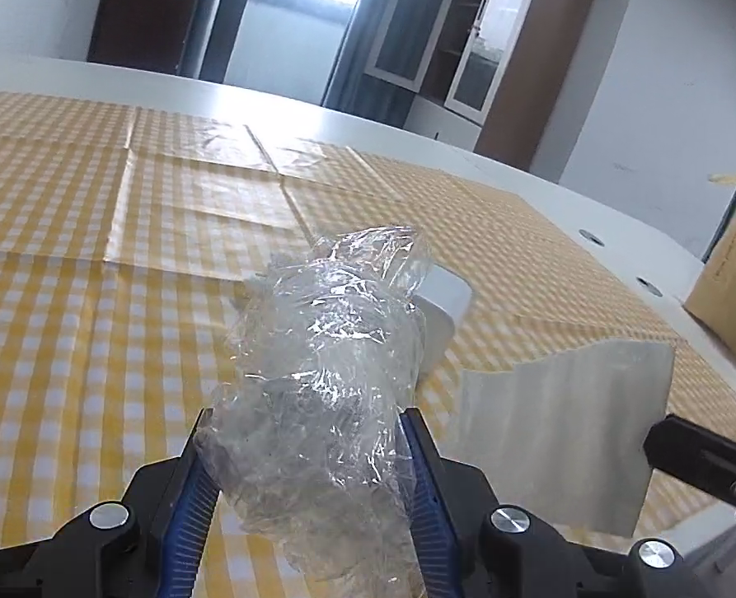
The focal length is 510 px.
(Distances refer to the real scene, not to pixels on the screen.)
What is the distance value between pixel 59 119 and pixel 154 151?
165 millimetres

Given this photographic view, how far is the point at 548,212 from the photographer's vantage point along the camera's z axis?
1065mm

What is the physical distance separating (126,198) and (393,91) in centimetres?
330.3

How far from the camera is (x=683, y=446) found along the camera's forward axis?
0.479 ft

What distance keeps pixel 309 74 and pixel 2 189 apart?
350.4 centimetres

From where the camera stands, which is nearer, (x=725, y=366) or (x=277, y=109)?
(x=725, y=366)

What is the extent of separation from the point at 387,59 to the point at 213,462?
3575 mm

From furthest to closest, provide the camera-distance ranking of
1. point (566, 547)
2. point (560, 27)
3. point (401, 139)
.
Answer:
point (560, 27), point (401, 139), point (566, 547)

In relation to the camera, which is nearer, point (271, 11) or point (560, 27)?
point (560, 27)

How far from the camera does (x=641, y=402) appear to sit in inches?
6.40

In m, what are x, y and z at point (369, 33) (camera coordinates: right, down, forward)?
(0.053, -1.840, 3.177)

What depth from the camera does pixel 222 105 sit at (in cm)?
90.1

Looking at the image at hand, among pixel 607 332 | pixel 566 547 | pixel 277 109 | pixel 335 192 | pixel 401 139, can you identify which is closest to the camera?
pixel 566 547

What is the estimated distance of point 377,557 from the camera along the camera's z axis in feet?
0.335

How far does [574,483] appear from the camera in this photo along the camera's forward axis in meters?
0.167

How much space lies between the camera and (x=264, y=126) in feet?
2.735

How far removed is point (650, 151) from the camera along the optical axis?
103.82 inches

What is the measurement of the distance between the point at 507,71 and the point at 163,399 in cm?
269.3

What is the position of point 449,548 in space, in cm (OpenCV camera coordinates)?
(1.5, 4.1, 7.7)

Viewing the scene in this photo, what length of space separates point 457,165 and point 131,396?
1.021m

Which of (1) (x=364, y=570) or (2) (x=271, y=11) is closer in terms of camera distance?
(1) (x=364, y=570)

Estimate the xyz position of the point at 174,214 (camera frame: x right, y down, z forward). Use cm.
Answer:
(-17.6, -7.9, 43.7)

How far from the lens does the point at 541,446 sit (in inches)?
6.91
